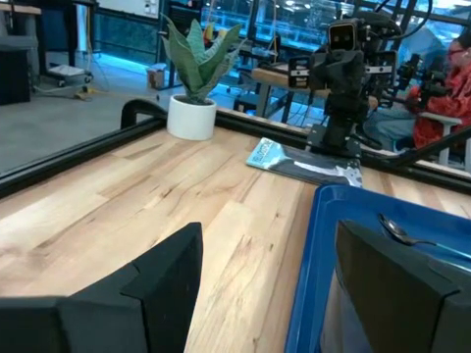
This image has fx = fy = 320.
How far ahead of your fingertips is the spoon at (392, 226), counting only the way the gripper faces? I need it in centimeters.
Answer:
Looks like 32.7 cm.
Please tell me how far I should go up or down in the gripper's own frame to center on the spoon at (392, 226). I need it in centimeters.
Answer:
Move 17.4 cm down.
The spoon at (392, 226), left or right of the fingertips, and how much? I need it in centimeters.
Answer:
About 21.7 cm right, I think.
